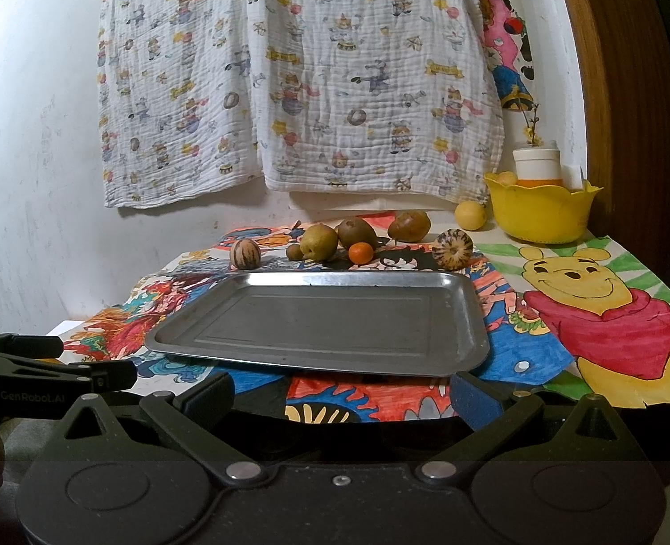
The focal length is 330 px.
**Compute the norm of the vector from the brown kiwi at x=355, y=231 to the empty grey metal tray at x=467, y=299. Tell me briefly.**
About 217 mm.

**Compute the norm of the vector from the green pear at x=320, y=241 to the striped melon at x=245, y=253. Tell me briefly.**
About 115 mm.

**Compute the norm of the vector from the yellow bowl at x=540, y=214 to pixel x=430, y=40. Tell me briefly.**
About 376 mm.

